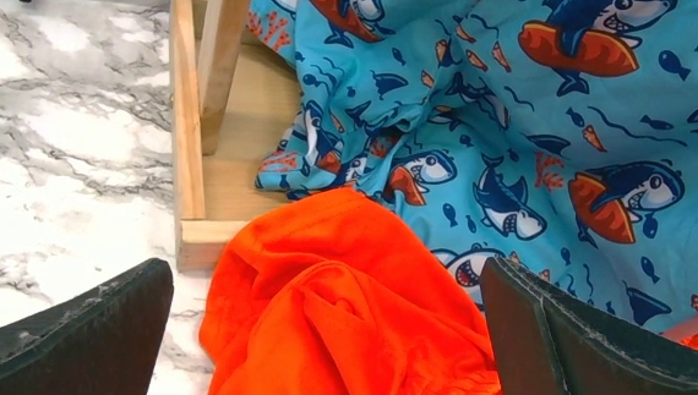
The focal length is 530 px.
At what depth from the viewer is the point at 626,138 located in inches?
11.96

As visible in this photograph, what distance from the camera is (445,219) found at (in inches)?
15.62

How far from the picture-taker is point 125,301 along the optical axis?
0.382 feet

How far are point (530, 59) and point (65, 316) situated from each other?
0.994 feet

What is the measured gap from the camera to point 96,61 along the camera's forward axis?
17.38 inches

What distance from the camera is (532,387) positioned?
11.0 centimetres

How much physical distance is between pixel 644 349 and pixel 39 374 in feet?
0.316

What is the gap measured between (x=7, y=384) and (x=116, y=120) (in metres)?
0.381

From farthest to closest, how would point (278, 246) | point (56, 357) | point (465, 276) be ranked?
1. point (465, 276)
2. point (278, 246)
3. point (56, 357)

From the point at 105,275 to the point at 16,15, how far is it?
24.3 cm

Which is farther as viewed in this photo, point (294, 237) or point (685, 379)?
point (294, 237)

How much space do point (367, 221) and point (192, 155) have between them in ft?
0.429

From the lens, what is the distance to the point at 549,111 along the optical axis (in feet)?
1.110

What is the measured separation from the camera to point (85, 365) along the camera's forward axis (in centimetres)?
9.8

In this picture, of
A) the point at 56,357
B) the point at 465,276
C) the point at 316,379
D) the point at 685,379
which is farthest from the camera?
the point at 465,276

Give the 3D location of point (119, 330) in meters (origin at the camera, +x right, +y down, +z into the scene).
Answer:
(-0.049, 0.029, 0.113)

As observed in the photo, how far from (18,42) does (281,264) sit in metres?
0.287

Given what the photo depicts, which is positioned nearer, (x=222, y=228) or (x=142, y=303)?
(x=142, y=303)

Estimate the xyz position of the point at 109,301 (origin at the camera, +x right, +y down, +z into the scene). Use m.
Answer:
(-0.050, 0.022, 0.110)

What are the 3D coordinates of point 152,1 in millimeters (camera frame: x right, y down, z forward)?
(-180, -179, 485)

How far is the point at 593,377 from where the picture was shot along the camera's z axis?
8.3cm

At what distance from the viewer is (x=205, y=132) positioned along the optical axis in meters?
0.398

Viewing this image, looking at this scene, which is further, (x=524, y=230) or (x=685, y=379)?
(x=524, y=230)
